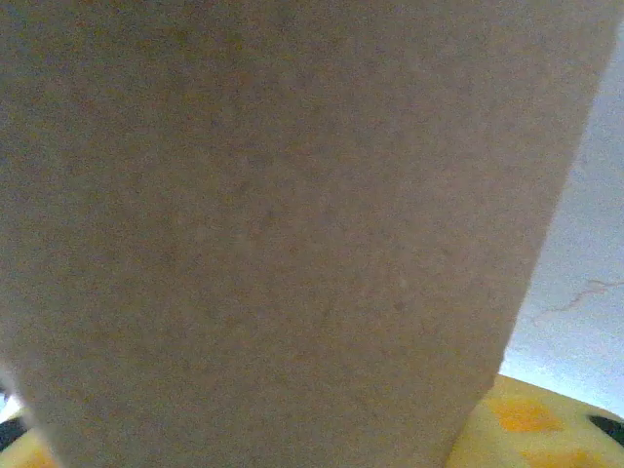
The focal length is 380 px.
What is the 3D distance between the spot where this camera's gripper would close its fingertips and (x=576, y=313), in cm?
8.3

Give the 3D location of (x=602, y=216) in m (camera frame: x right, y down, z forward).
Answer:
(0.076, -0.004, 0.099)

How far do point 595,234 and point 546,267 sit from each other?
2.0 cm

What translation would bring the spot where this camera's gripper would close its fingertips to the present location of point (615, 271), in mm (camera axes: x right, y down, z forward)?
(80, -24, 7)

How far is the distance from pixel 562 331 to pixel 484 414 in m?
0.079

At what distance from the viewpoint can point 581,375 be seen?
0.123m

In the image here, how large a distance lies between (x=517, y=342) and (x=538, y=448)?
0.308 feet

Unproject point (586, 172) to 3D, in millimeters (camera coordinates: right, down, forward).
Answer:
(72, -16, 98)

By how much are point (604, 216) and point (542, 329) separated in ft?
0.158

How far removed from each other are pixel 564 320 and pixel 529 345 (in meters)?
0.021

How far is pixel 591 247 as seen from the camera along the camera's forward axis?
10.4cm

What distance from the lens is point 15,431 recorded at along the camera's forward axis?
5.8 cm

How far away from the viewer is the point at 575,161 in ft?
0.326

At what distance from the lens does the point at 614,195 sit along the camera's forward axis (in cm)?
9.4

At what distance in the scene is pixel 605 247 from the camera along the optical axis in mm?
101

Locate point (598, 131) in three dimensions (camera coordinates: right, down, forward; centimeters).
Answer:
(7.0, -2.5, 9.2)

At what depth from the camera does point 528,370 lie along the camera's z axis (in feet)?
0.467

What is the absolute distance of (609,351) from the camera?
0.111 metres

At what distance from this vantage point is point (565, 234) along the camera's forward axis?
11.0cm
